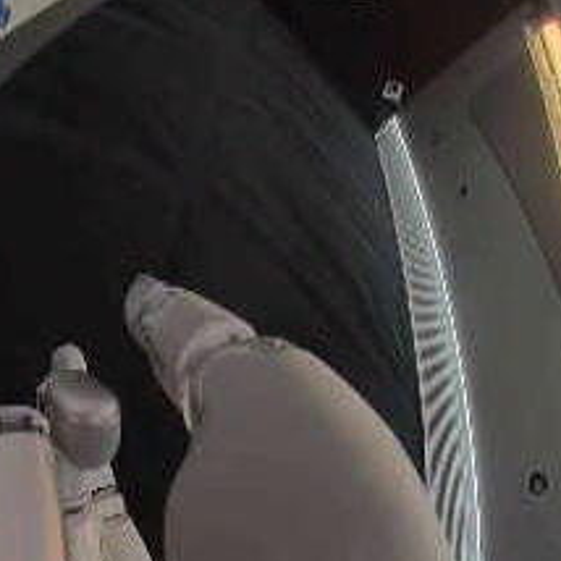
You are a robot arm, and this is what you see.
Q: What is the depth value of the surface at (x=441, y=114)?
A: 289.0 centimeters.
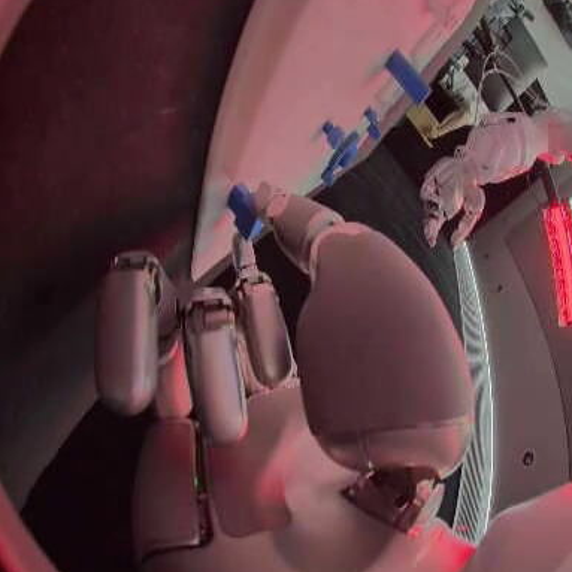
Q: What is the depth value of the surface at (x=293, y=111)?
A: 8.7 centimeters.
